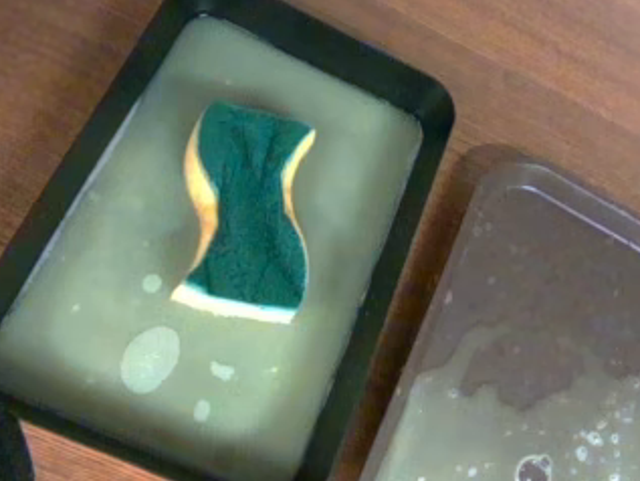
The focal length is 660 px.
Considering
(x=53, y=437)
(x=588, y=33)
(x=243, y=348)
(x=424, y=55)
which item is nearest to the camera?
(x=53, y=437)

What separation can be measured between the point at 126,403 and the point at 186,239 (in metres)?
0.093

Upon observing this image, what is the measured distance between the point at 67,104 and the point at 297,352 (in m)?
0.198

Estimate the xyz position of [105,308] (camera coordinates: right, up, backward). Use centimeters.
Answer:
(-11.3, -3.6, -35.7)

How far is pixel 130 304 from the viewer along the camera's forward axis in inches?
14.23

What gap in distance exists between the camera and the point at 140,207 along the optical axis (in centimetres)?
37.8

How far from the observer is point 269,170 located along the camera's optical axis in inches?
14.59

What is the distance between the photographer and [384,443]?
0.373 m

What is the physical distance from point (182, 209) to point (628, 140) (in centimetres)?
33.9

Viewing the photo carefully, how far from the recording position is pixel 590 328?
0.428 metres

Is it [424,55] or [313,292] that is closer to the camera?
[313,292]

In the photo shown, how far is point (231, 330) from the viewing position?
37.1 centimetres

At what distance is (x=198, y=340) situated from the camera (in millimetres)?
365

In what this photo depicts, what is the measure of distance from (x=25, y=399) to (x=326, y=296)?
16.6cm

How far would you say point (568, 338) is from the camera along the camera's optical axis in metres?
0.422

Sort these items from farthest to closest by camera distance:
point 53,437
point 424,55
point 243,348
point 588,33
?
point 588,33
point 424,55
point 243,348
point 53,437

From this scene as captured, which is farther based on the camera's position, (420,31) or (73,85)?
(420,31)

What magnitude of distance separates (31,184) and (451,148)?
26.3cm

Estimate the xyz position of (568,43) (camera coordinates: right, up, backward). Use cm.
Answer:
(19.7, 15.6, -50.3)

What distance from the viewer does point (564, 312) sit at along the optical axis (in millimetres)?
427

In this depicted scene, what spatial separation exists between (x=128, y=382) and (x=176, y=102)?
0.167 m

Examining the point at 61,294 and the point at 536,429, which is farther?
the point at 536,429

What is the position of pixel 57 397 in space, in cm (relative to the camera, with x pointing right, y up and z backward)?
(-13.1, -7.8, -33.8)
